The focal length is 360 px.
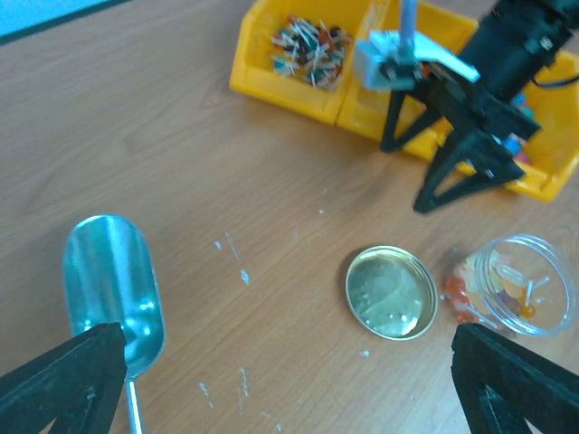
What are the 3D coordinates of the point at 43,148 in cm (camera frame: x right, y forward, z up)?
(-23.6, 34.2, 6.9)

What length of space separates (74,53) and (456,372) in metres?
0.482

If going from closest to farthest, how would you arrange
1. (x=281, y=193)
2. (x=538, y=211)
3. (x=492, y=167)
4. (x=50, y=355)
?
(x=50, y=355)
(x=492, y=167)
(x=281, y=193)
(x=538, y=211)

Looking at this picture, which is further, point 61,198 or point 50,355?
point 61,198

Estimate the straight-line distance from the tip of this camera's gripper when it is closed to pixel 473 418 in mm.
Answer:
48

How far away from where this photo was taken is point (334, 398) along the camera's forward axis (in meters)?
0.279

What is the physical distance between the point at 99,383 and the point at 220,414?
20.8 cm

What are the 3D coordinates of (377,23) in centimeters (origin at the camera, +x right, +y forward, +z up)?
(9.8, 37.5, 20.9)

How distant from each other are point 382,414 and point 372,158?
252 millimetres

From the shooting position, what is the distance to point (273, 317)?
30.1 cm

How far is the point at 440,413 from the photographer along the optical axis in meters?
0.284

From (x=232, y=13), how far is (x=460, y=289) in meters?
0.441

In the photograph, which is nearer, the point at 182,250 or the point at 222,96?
the point at 182,250

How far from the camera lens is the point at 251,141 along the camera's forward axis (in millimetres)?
381

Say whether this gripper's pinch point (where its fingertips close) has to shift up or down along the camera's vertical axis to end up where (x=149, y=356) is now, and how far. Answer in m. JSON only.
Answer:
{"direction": "down", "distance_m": 0.064}

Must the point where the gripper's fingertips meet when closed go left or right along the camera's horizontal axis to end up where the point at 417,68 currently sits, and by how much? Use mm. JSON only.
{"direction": "right", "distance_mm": 92}

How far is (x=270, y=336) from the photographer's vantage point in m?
0.293

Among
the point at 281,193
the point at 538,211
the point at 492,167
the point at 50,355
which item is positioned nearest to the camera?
the point at 50,355

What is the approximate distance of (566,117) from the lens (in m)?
0.382

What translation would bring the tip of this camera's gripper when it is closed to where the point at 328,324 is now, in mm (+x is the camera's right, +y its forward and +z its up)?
(36, 210, -56)

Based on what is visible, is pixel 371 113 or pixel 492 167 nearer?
pixel 492 167

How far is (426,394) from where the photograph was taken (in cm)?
29.0

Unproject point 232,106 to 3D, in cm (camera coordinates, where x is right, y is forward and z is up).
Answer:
(-6.0, 39.9, 12.7)

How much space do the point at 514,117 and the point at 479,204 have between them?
0.165 m

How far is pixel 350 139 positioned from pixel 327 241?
0.133 m

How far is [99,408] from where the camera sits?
0.083m

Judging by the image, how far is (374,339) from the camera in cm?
30.4
